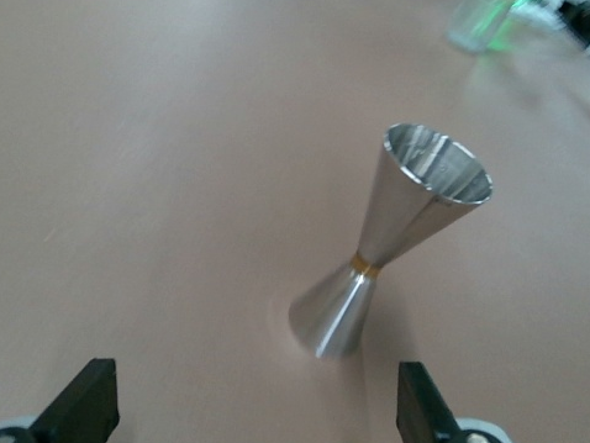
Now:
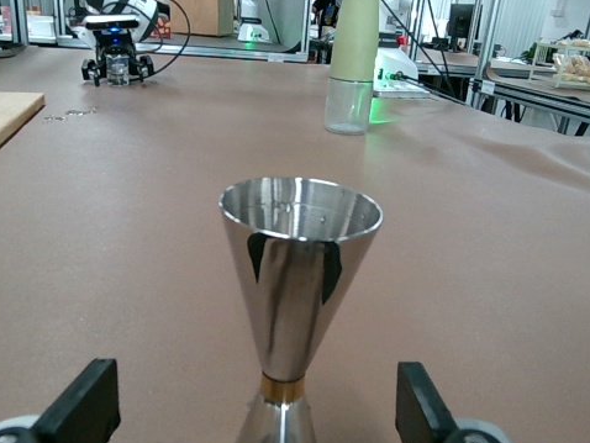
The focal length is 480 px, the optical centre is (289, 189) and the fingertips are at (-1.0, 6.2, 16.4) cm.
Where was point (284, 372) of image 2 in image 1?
[372, 258]
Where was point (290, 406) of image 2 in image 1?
[365, 281]
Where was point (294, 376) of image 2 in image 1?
[377, 264]
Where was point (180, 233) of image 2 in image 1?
[292, 102]
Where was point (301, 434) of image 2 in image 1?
[362, 302]
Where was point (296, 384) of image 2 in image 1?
[375, 269]
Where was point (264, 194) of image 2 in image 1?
[414, 137]
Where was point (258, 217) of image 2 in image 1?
[403, 151]
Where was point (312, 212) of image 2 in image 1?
[443, 166]
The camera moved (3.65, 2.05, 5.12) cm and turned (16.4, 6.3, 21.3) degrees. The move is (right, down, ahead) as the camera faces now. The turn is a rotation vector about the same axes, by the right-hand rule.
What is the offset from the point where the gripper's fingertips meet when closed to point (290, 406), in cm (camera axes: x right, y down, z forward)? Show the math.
Match in image 1: (365, 281)
Lens distortion: small
Without the rotation = (365, 281) rotated by (-16.4, -6.3, -21.3) degrees = (374, 402)
Parallax in x = 374 - 290 = 84 px
Pixels from centre = 374 - 289 = 85 px
Depth = (focal length * move right - pixels from centre * move ahead) / parallax = (480 * 3.65 - 85 * 5.12) / 84 = (1752 - 435.2) / 84 = 1316.8 / 84 = 15.7 cm
Right of the camera = (x - centre x) * depth / focal length = (290 - 289) * 15.7 / 480 = 0.0 cm
Down from the camera = (y - centre y) * depth / focal length = (406 - 189) * 15.7 / 480 = 7.1 cm
From the fingertips = (right, down, depth) - fingertips = (0.0, 7.1, 15.7) - (-1.0, 6.2, 16.4) = (1.0, 0.9, -0.7) cm
Is that point where the fingertips would close? yes
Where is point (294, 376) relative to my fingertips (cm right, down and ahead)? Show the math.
Match in image 1: (377, 264)
Lens distortion: small
Without the rotation = (377, 264) rotated by (-16.4, -6.3, -21.3) degrees = (378, 378)
Parallax in x = 378 - 294 = 84 px
Pixels from centre = 378 - 289 = 89 px
Depth = (focal length * move right - pixels from centre * move ahead) / parallax = (480 * 3.65 - 89 * 5.12) / 84 = (1752 - 455.68) / 84 = 1296.32 / 84 = 15.4 cm
Right of the camera = (x - centre x) * depth / focal length = (294 - 289) * 15.4 / 480 = 0.2 cm
Down from the camera = (y - centre y) * depth / focal length = (376 - 189) * 15.4 / 480 = 6.0 cm
From the fingertips = (right, down, depth) - fingertips = (0.2, 6.0, 15.4) - (-1.0, 6.2, 16.4) = (1.2, -0.2, -1.0) cm
Is that point where the fingertips would close? yes
